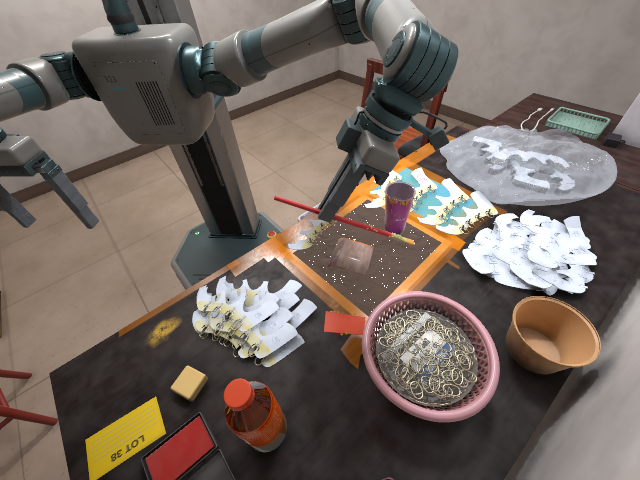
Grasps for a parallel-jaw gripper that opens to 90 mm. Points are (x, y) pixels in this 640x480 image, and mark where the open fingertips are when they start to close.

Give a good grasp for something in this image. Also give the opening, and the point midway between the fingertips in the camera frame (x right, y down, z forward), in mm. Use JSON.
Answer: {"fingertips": [[220, 425], [269, 385]], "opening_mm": 77, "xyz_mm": [-100, 223, 410]}

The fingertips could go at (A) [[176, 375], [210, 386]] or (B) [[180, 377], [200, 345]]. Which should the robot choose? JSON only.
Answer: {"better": "A", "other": "finger_hits_object"}

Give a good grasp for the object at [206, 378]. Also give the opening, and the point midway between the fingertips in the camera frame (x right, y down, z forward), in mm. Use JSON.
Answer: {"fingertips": [[176, 377], [205, 391]], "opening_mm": 74, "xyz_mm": [-258, 288, 604]}

